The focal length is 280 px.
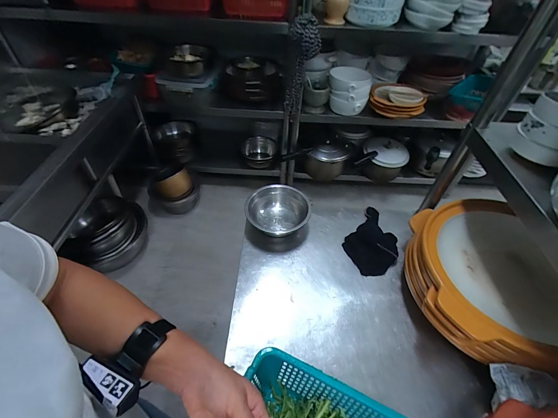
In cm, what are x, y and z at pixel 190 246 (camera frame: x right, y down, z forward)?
(-53.2, 22.8, 170.0)

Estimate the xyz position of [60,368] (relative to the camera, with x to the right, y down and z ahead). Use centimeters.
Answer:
(-16.0, 11.7, 20.7)

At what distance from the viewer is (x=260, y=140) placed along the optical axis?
200.1 centimetres

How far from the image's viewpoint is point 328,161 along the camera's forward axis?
1.768 meters

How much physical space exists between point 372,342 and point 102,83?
157.2 centimetres

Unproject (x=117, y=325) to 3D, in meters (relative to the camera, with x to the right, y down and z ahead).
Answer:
(-0.196, 0.142, 0.346)

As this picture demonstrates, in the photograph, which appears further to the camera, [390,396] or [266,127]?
[266,127]

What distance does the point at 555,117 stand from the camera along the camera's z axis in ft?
1.520

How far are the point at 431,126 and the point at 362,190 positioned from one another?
585 millimetres

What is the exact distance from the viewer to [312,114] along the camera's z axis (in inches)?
63.32

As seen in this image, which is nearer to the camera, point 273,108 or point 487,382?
point 487,382

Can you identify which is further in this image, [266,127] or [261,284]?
[266,127]

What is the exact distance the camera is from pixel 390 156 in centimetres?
180.1

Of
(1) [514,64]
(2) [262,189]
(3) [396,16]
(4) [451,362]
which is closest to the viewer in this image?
(1) [514,64]

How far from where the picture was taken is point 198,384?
1.076ft

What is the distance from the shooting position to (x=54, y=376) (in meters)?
0.202

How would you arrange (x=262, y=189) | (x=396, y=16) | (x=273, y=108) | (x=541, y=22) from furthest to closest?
(x=273, y=108) > (x=396, y=16) > (x=262, y=189) > (x=541, y=22)

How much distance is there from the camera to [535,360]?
1.504 ft

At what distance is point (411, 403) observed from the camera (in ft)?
1.760

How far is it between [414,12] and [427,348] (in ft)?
4.894

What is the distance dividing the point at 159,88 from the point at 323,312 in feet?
4.734

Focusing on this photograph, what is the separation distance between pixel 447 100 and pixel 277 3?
110.7cm

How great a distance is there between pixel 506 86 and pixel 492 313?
0.441 metres
